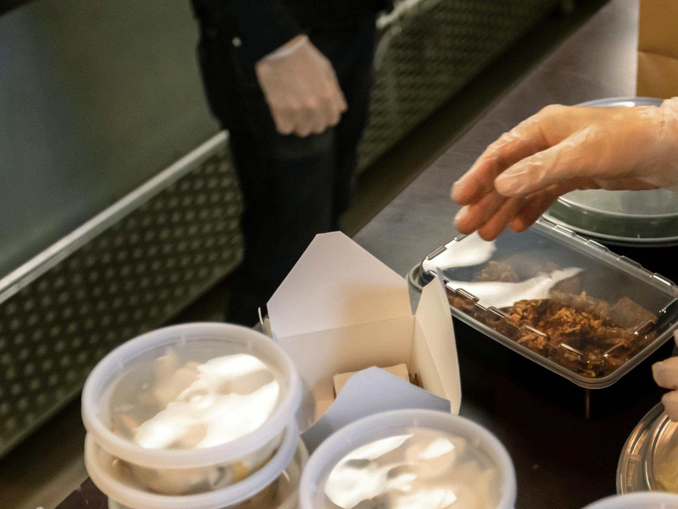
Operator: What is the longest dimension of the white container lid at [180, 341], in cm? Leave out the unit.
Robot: 12.1
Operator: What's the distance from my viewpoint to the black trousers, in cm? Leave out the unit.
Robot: 136.7
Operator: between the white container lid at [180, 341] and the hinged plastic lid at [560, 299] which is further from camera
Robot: hinged plastic lid
